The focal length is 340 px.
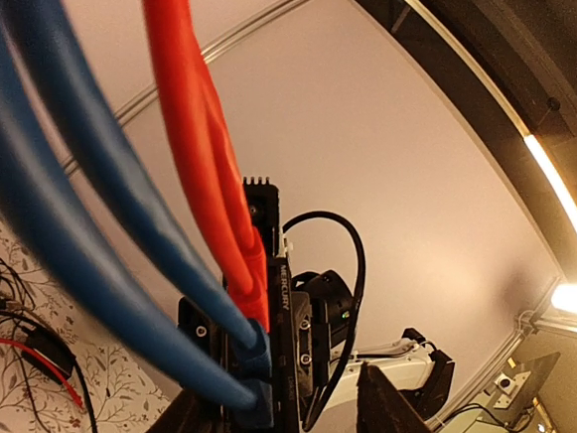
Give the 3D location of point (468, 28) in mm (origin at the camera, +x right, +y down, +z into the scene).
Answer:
(1341, -1395, 2005)

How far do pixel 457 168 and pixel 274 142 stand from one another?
1.483ft

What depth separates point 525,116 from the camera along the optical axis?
1647mm

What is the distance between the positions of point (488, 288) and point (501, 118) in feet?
6.490

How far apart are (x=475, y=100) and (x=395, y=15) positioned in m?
0.881

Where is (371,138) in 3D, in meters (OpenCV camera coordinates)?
(0.191, -0.178, 0.747)

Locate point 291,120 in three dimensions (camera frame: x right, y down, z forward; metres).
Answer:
(0.007, -0.213, 0.732)

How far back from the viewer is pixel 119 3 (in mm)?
413

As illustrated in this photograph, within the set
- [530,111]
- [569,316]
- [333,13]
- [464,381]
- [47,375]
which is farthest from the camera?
[530,111]

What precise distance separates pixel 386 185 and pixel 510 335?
1.739ft

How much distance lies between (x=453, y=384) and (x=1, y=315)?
0.921m

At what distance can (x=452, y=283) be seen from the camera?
727 millimetres

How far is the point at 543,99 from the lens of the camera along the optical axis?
1821mm

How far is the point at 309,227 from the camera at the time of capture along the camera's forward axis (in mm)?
713

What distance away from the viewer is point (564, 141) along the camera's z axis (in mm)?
1791

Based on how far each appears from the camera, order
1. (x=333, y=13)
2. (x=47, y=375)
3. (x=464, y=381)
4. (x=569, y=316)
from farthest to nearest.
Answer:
(x=333, y=13), (x=464, y=381), (x=569, y=316), (x=47, y=375)

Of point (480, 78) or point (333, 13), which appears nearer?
point (333, 13)

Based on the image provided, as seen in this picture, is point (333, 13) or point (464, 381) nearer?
point (464, 381)

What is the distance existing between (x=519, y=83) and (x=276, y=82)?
219.0 cm

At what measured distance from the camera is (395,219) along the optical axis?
731 mm

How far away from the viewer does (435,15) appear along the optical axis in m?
1.663

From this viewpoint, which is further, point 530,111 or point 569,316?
point 530,111

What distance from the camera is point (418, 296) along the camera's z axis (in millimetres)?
717
